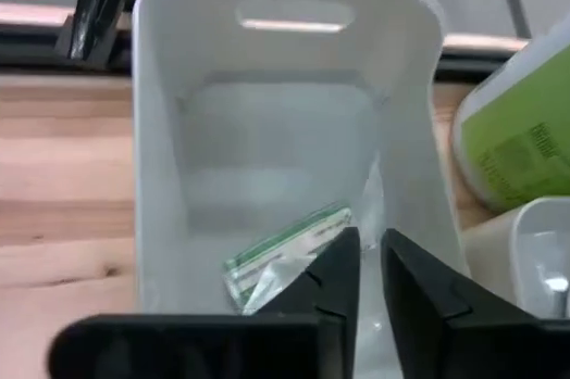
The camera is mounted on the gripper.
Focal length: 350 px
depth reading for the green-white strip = 20.2 cm
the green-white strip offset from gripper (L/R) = 3.4 cm to the left
